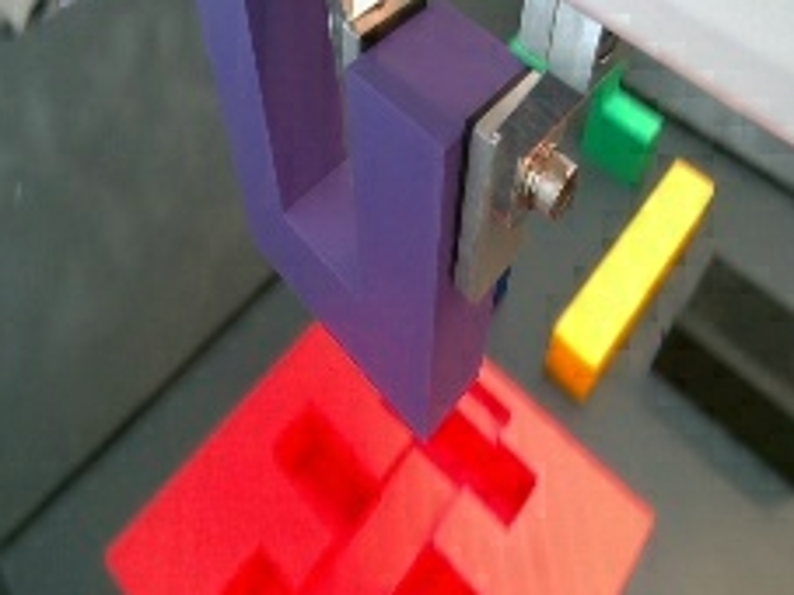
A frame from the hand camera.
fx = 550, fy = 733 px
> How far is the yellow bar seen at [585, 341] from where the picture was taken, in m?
0.403
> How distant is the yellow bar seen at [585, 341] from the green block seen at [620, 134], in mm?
194
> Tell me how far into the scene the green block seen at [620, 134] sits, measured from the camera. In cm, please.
51.3
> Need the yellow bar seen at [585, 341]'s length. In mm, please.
209
